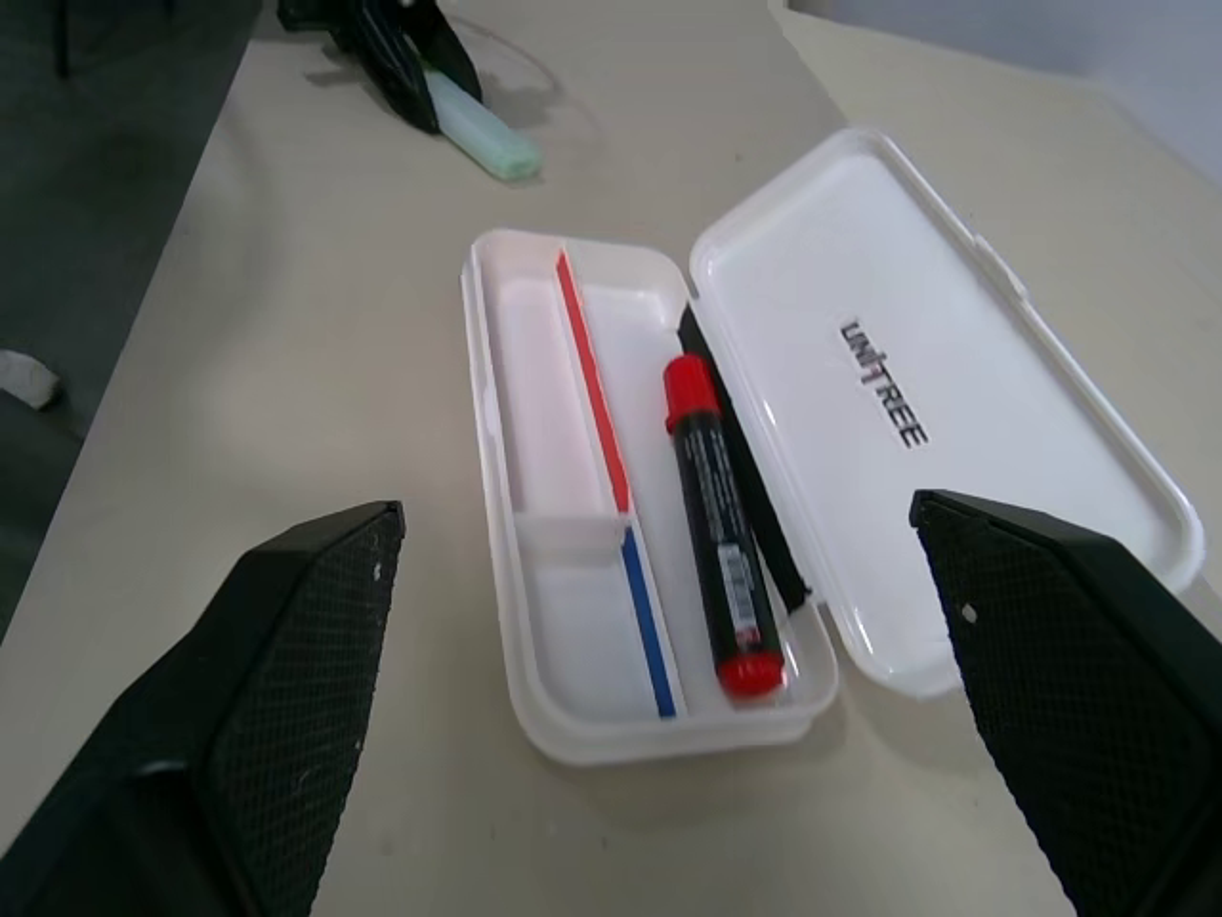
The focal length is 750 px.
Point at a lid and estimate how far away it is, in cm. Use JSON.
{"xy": [892, 367], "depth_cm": 23.8}
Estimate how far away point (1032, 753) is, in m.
0.075
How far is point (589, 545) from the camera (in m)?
0.227
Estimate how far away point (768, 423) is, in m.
0.262
